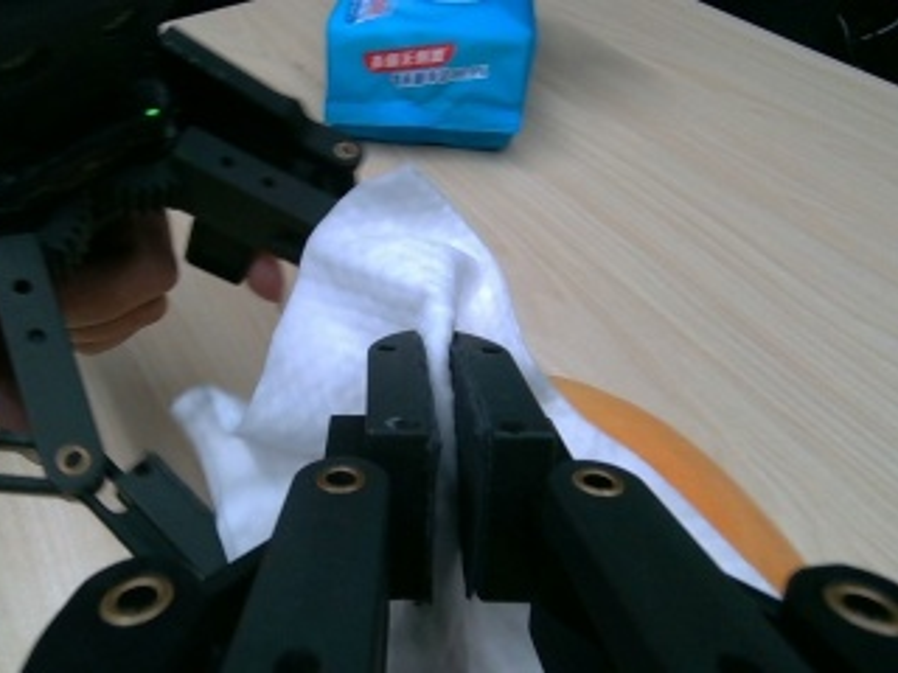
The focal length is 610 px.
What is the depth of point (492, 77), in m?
0.322
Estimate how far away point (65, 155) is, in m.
0.124
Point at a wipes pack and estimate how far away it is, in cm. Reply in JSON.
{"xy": [427, 57], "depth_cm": 32.0}
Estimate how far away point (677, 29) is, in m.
0.466
